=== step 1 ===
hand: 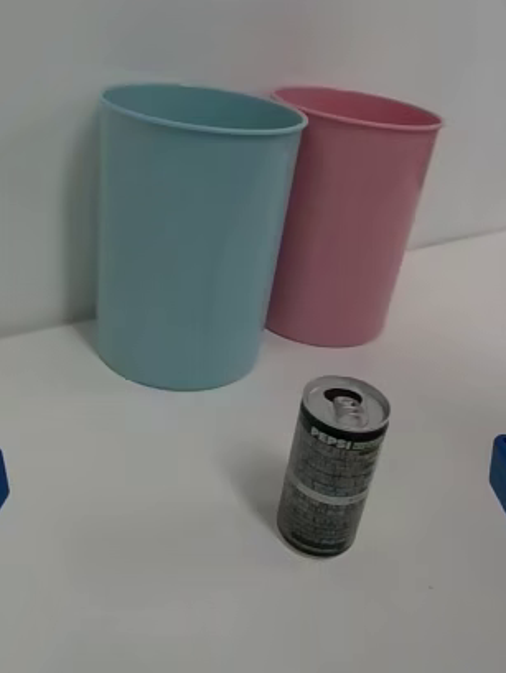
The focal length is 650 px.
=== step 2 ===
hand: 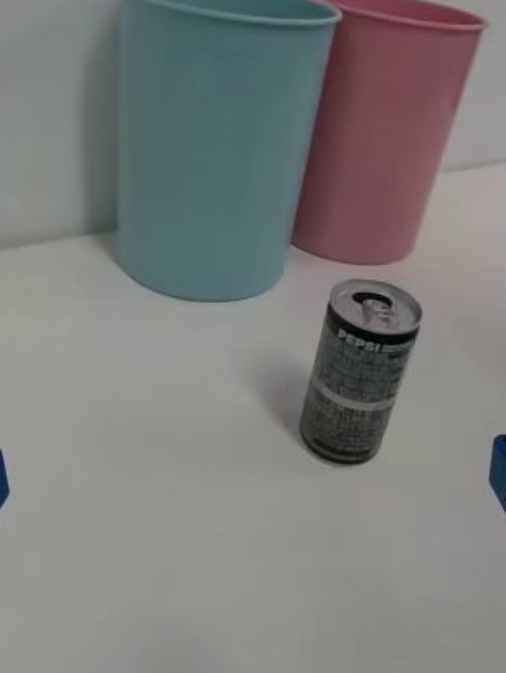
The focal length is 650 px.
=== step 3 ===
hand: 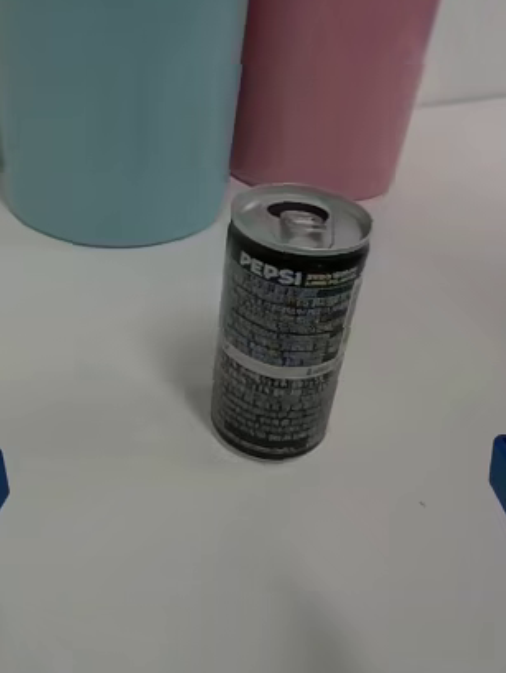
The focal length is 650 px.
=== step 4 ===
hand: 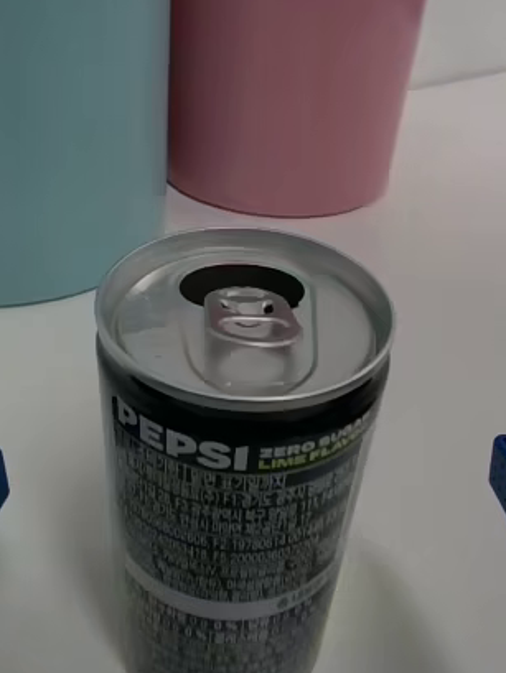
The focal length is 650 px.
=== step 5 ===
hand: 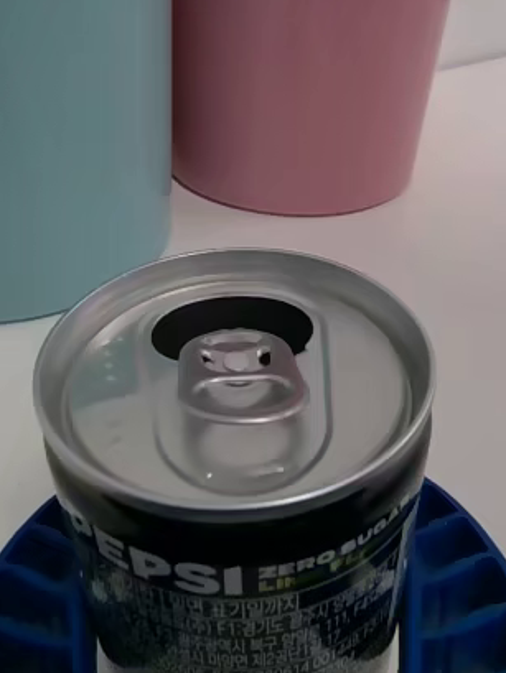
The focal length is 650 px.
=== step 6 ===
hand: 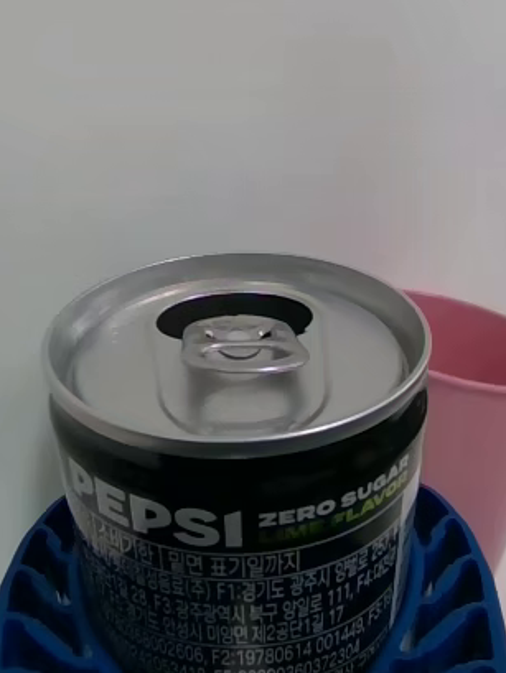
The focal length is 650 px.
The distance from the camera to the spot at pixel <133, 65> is 32.3 cm.
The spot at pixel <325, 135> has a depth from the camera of 41.6 cm.
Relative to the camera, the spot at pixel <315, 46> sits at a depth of 38.3 cm.
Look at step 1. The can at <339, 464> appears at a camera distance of 37.9 cm.
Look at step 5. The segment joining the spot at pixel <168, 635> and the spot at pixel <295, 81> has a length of 25.9 cm.
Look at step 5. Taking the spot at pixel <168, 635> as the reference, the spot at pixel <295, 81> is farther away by 20.0 cm.
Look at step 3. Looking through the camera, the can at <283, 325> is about 23.4 cm away.
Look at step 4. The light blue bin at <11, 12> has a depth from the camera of 21.4 cm.
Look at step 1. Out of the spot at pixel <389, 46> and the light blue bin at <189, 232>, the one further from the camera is the spot at pixel <389, 46>.
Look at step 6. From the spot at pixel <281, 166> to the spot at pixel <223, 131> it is 5.1 cm.
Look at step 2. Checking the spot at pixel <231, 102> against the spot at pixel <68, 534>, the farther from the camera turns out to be the spot at pixel <231, 102>.
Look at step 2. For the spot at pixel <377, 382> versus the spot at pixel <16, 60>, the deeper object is the spot at pixel <16, 60>.
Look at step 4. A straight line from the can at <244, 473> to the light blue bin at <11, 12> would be 19.1 cm long.
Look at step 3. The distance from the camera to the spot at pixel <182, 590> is 22.4 cm.
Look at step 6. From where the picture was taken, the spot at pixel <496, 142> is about 52.7 cm away.
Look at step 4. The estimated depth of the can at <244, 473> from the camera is 10.5 cm.
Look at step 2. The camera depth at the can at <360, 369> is 36.0 cm.
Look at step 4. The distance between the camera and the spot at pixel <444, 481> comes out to 22.0 cm.
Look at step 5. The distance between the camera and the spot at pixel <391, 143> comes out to 33.2 cm.
